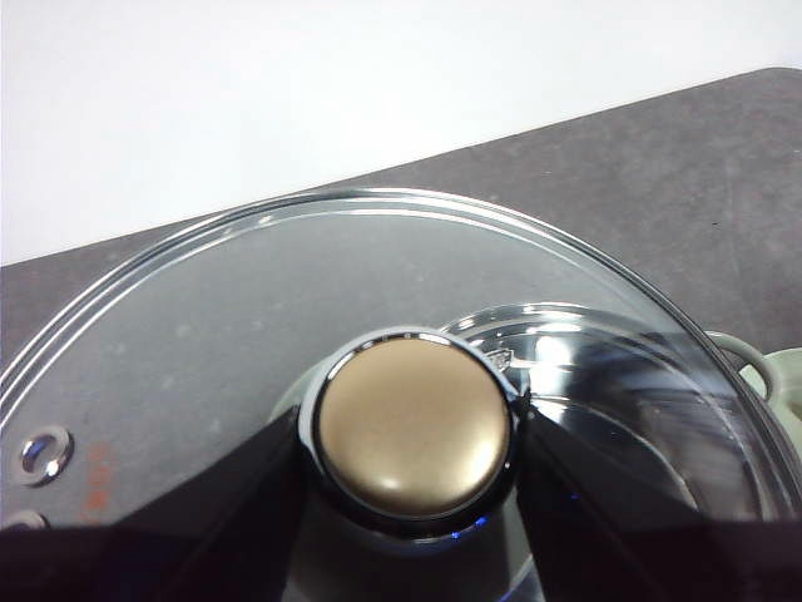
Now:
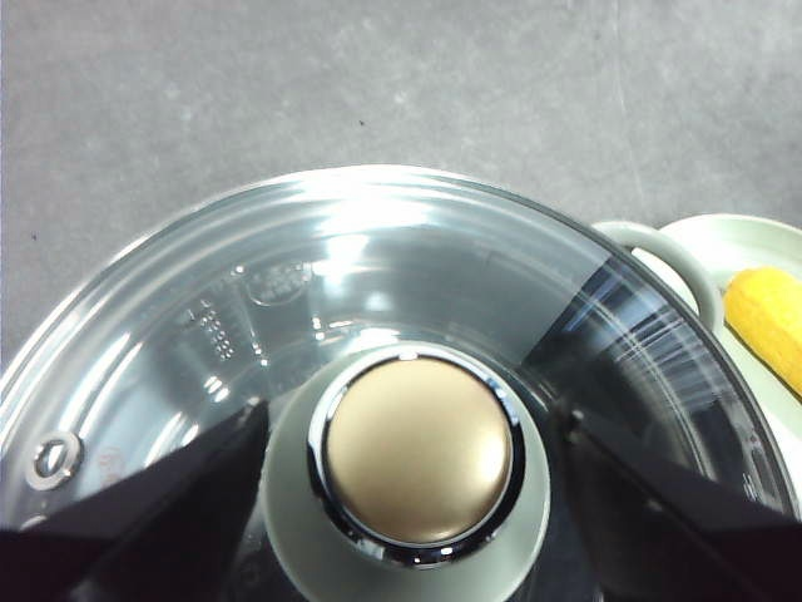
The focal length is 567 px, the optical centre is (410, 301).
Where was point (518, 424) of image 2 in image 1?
moved
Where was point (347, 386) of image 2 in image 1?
moved
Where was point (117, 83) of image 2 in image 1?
[378, 260]
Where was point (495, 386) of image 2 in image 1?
moved
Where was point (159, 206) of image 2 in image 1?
hidden
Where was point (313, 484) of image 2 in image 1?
moved
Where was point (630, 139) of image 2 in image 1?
[743, 295]
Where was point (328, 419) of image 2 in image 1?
moved
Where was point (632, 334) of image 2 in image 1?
[712, 390]
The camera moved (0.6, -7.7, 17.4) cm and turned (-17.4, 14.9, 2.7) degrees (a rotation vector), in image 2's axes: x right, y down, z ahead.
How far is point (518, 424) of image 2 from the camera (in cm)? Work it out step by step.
Same point in image 1: it moved, so can't triangulate
Depth ≈ 12.5 cm
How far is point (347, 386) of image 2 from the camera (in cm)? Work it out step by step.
Same point in image 1: it moved, so can't triangulate
Depth ≈ 12.4 cm
